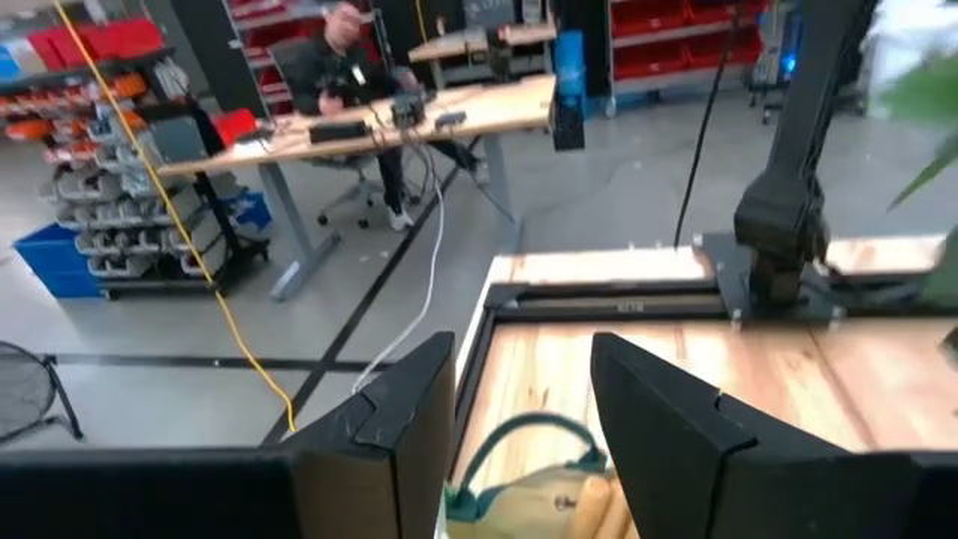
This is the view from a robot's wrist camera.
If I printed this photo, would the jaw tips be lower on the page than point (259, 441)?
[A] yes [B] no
B
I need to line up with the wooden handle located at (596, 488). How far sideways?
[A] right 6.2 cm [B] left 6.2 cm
A
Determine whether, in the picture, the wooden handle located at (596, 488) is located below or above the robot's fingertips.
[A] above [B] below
B
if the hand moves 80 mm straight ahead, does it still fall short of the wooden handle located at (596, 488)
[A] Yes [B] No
A
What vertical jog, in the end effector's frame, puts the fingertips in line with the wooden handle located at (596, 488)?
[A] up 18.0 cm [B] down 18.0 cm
B
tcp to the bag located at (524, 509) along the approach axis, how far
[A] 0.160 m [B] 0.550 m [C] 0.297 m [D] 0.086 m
A
